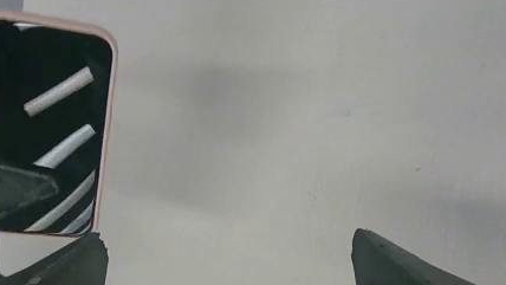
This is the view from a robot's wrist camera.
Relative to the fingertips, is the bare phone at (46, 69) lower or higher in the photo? Higher.
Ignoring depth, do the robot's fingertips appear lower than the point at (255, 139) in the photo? Yes.
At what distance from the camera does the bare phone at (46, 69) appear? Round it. 10 inches.
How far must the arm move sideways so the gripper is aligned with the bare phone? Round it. 4 inches left.
